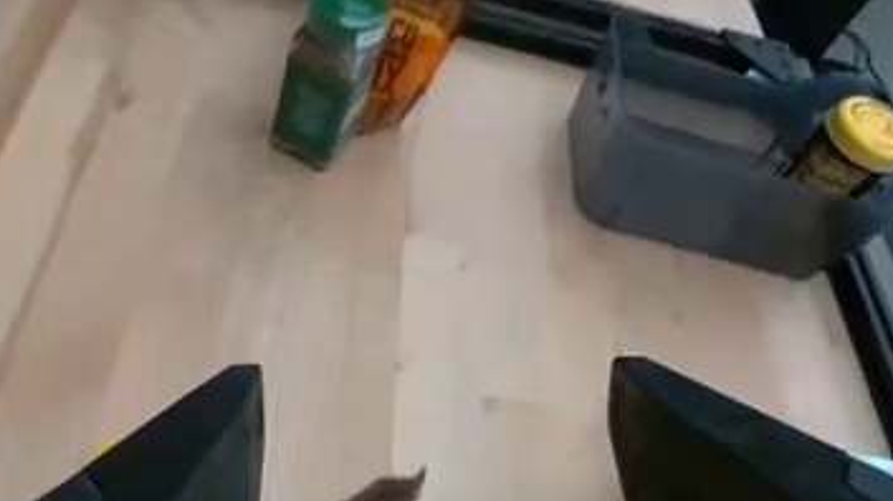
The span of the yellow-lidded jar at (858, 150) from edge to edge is four centimetres.
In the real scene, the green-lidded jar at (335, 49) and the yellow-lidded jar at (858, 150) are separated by thirty-one centimetres, point to point.
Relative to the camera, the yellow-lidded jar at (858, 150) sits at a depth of forty-seven centimetres.
